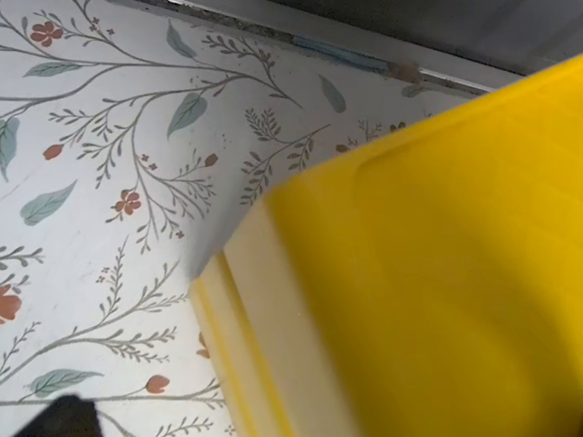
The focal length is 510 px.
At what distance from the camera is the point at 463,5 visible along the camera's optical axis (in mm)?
350

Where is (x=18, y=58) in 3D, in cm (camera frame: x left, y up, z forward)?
(15.8, 8.9, 30.2)

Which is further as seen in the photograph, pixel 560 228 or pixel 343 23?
pixel 343 23

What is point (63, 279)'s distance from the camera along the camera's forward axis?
0.29 meters

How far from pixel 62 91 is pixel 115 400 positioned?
16.2 cm

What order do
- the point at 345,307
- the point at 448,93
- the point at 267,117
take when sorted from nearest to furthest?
the point at 345,307
the point at 267,117
the point at 448,93

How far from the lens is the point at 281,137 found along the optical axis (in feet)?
1.09

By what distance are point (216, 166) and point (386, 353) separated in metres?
0.24

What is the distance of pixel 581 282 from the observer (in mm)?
106

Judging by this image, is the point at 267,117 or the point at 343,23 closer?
the point at 267,117

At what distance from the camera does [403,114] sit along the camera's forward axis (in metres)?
0.36

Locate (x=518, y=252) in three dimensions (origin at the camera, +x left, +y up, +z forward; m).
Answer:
(-0.046, -0.006, 0.102)

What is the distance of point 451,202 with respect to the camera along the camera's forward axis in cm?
10.0

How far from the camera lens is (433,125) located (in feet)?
0.33

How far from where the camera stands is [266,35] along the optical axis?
0.35m

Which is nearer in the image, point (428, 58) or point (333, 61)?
point (333, 61)

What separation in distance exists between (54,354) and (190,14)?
0.21 m

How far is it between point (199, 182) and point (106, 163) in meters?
0.05

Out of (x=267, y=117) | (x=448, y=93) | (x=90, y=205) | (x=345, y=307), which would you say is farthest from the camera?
(x=448, y=93)

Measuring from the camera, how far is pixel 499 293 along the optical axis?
0.10 m

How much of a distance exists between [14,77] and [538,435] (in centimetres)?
30.9

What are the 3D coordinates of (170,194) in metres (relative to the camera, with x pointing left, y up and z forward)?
(0.070, 0.015, 0.310)

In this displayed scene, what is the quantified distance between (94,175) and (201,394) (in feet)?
0.42
